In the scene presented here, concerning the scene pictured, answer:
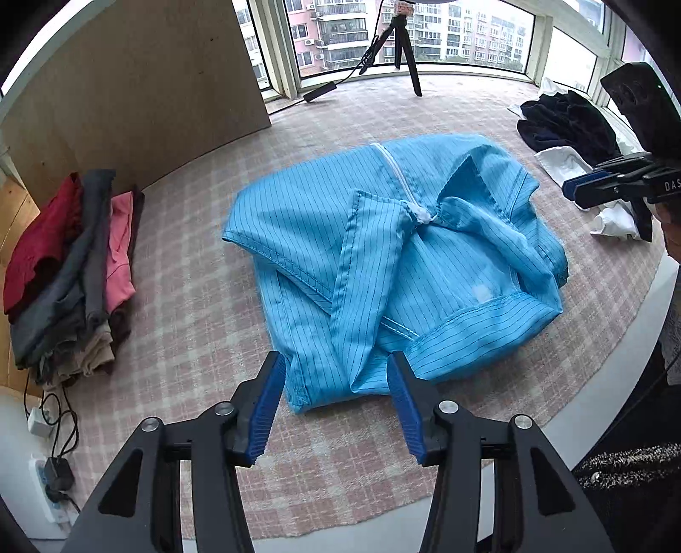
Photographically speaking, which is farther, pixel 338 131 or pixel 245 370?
pixel 338 131

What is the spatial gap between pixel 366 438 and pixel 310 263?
14.0 centimetres

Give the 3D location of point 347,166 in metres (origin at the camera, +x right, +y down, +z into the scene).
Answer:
(0.010, -0.114, 0.228)

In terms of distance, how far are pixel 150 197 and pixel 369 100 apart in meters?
0.448

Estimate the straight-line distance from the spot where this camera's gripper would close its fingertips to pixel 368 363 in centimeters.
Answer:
3.5

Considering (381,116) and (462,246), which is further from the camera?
(381,116)

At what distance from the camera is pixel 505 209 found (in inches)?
8.11

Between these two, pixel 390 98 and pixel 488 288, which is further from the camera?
pixel 390 98

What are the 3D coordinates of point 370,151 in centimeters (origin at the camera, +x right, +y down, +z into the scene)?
(3.3, -13.4, 23.3)

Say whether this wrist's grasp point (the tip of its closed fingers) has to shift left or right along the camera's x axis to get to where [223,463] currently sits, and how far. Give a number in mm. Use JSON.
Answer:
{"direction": "left", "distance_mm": 28}

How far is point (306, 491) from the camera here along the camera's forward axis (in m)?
0.156

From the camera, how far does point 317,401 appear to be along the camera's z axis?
0.169 metres

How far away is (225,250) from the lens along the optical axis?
26.9 centimetres

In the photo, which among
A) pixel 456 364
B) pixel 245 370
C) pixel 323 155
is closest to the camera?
pixel 456 364

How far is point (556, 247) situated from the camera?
0.184m

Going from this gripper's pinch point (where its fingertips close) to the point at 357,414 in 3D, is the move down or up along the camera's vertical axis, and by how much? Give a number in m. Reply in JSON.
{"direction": "down", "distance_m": 0.061}

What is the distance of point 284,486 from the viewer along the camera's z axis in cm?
16.0

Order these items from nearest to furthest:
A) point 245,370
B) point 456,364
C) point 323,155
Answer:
point 456,364
point 245,370
point 323,155

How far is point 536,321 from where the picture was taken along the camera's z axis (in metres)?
0.140

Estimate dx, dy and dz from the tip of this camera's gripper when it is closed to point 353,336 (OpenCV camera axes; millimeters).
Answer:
(11, -4, 31)

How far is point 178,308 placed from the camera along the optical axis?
24.5cm

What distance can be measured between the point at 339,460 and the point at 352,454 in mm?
11

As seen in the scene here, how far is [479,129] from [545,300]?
1.162 feet

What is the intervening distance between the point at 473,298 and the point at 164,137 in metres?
0.498

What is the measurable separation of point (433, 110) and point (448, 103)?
64 mm

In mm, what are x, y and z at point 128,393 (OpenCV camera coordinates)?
(-233, 119, 205)

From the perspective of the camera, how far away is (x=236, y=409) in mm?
71
